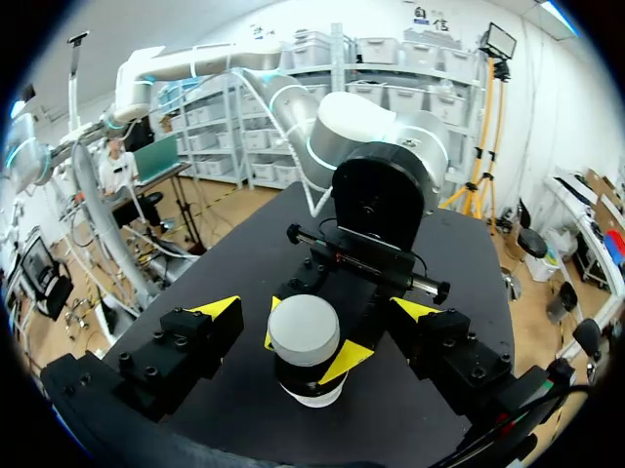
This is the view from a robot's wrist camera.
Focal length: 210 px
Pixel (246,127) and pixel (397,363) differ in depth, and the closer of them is pixel (397,363).
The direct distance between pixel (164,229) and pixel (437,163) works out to 2.297m.
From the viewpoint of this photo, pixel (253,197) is 2.209m away.
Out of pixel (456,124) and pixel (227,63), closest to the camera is pixel (227,63).
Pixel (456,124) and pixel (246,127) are 2.122m apart.
